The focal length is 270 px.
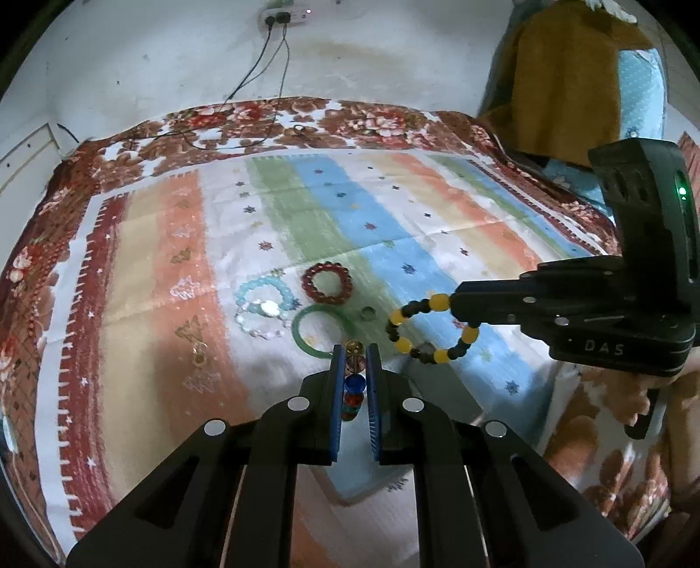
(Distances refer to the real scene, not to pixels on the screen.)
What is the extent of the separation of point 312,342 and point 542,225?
0.78 m

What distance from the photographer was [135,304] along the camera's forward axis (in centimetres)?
27.3

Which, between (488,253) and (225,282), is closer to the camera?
(225,282)

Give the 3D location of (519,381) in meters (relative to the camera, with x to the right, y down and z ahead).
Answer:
(0.218, 0.123, 0.293)

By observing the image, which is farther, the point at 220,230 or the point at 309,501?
the point at 220,230

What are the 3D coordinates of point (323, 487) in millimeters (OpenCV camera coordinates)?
(-27, 175, 189)

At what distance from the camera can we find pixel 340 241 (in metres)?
0.43

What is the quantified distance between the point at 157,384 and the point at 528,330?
1.069 feet

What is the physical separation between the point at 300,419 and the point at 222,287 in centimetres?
30.0

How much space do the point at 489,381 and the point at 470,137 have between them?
3.945ft

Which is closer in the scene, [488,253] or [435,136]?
[488,253]

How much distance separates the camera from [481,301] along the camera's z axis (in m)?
0.14

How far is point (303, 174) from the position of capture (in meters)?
0.57

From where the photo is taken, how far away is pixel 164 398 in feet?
0.68

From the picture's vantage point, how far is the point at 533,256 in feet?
1.72

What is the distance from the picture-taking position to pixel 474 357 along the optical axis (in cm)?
31.5

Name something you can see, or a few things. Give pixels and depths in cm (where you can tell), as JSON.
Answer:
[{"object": "floral blanket", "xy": [306, 118], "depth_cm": 81.5}, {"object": "clear bead bracelet", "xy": [263, 323]}, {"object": "small ring", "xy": [369, 313]}, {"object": "light blue bead bracelet", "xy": [263, 295]}, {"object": "gold earring", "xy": [199, 354], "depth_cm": 25.5}, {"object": "green bangle", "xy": [322, 330]}]

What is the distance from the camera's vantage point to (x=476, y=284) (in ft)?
0.51
